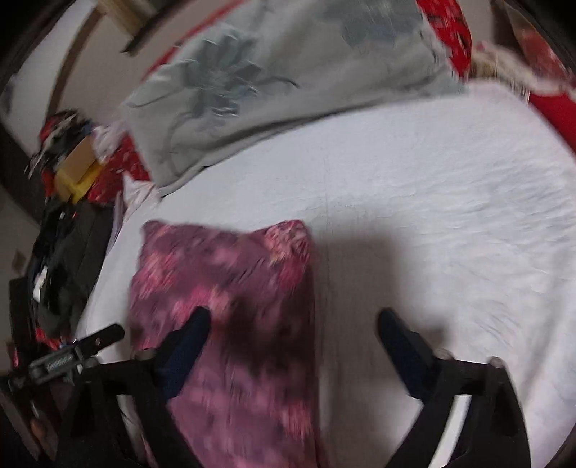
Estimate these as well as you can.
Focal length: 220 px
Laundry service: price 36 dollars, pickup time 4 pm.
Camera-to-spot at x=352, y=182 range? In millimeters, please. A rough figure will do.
approx. 217mm
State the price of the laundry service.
36 dollars
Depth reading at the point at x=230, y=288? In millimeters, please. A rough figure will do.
approx. 166mm
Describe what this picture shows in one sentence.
A black gripper is held over a folded maroon cloth lying on a white sheet, with a grey leaf-patterned pillow behind it.
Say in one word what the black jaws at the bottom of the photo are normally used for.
Gripping
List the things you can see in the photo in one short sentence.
There is a folded maroon cloth, a white sheet, a grey patterned pillow, some red patterned fabric and black gripper fingers.
